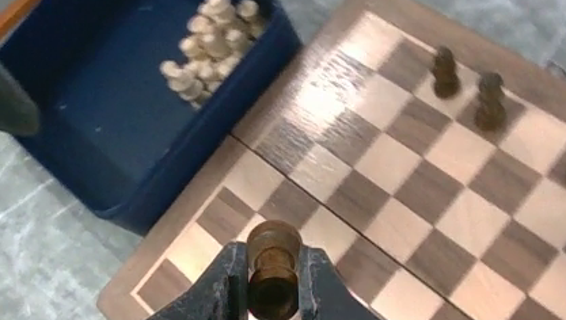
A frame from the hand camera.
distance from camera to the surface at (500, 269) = 31.3 centimetres
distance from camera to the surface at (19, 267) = 44.6 centimetres
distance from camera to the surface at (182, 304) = 10.3 centimetres
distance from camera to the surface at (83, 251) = 43.3 centimetres
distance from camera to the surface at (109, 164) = 45.0 centimetres
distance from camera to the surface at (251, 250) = 16.0 centimetres
